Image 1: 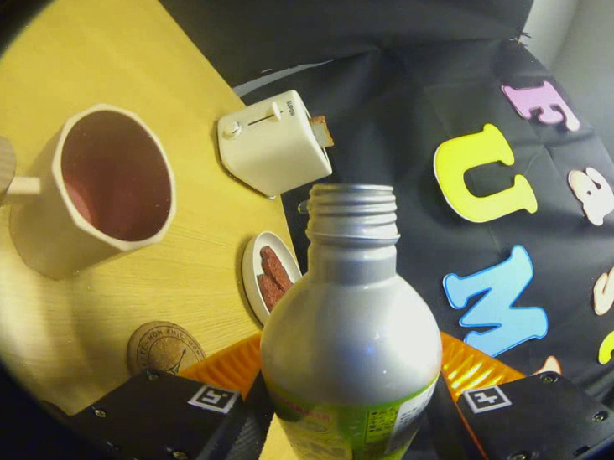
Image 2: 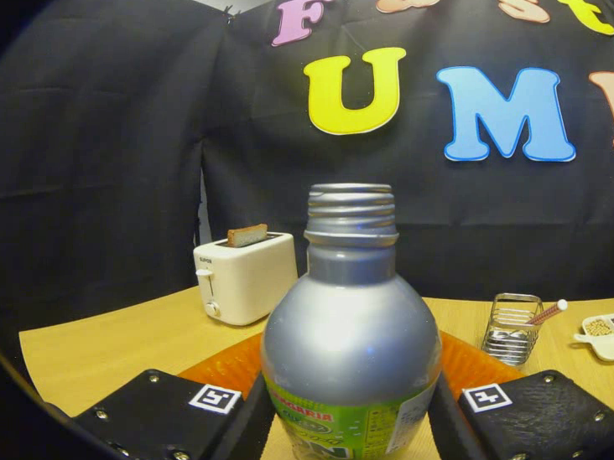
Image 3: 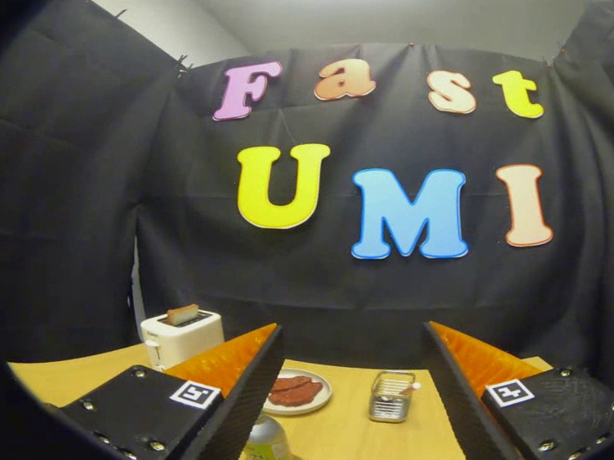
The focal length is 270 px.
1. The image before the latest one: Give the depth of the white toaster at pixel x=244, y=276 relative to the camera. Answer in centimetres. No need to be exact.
approx. 45cm
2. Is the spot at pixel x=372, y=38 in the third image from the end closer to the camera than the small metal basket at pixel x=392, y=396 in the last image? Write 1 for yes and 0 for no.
0
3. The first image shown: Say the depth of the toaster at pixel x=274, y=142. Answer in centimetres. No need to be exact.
approx. 38cm
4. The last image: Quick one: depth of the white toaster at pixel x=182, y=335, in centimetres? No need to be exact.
approx. 49cm
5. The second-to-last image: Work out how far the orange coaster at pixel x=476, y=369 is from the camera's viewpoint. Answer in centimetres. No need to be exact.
approx. 8cm
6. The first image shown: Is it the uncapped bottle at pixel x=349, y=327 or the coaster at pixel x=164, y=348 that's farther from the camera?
the coaster
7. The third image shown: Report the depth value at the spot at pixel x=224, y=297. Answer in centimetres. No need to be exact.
approx. 83cm
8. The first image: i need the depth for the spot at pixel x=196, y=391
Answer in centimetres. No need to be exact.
approx. 7cm
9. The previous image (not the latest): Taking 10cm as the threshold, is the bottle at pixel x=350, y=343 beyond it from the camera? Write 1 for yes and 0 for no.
0
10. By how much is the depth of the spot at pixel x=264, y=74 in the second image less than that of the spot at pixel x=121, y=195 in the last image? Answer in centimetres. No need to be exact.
12cm
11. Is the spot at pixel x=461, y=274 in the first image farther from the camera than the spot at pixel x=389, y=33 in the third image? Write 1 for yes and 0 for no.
0
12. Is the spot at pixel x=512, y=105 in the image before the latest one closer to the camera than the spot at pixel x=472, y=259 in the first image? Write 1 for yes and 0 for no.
1
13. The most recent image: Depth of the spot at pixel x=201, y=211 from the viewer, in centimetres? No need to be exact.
approx. 89cm
